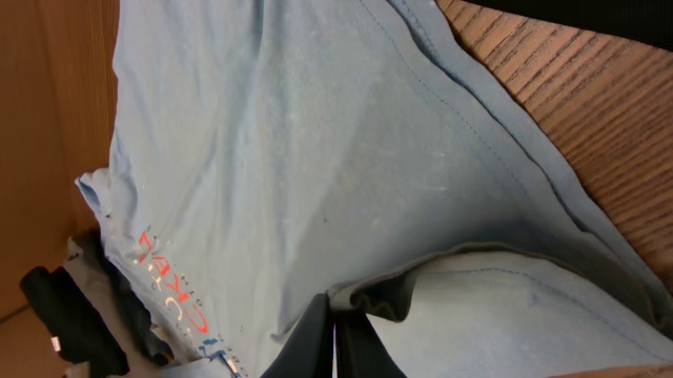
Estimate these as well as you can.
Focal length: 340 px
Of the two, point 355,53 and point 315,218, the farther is point 315,218.
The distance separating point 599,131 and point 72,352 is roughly 0.864 m.
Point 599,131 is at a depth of 0.114 m.
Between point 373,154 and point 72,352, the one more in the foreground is point 373,154.
